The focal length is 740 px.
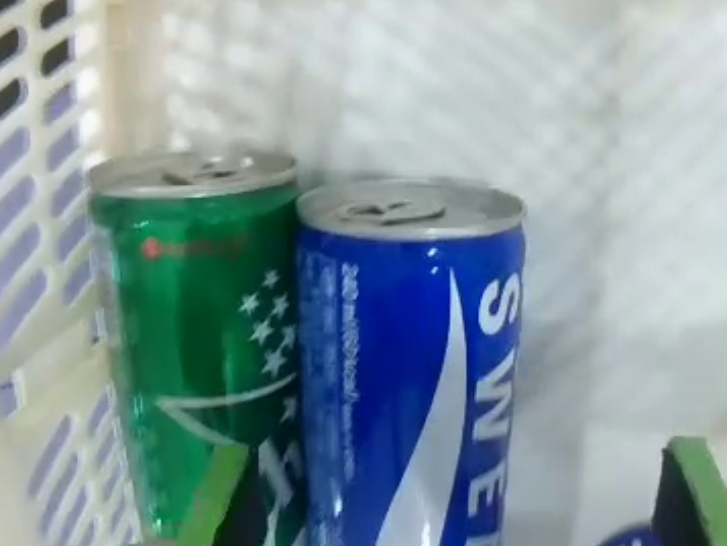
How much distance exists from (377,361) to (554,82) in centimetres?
8.1

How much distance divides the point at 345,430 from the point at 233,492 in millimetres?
36

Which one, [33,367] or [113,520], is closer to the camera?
[33,367]

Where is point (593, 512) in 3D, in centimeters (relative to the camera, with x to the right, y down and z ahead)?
(6.9, 7.3, 20.8)

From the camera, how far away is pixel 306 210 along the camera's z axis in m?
0.15

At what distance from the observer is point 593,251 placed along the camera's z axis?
18.3 centimetres

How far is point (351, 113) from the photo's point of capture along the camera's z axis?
0.605 ft

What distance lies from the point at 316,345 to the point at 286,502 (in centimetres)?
4.4

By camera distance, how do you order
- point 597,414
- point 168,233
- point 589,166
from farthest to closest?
point 597,414, point 589,166, point 168,233

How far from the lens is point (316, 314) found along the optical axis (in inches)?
5.93

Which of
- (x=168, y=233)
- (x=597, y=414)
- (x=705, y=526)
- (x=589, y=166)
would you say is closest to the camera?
(x=705, y=526)

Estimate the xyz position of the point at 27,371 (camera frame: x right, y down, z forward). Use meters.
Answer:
(-0.079, 0.023, 0.160)

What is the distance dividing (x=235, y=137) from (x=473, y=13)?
0.07 m

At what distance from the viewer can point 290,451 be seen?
0.17 m

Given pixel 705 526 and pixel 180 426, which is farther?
pixel 180 426

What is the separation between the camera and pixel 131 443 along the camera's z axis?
169mm

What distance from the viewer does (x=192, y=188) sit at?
0.15m

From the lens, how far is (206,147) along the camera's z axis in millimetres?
196

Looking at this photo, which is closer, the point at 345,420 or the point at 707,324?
the point at 345,420

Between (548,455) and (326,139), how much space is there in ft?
0.36

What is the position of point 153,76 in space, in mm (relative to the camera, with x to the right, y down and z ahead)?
(-58, -53, 191)

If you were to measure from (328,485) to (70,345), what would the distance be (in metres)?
0.07

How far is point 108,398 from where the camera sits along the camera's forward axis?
19.9 cm
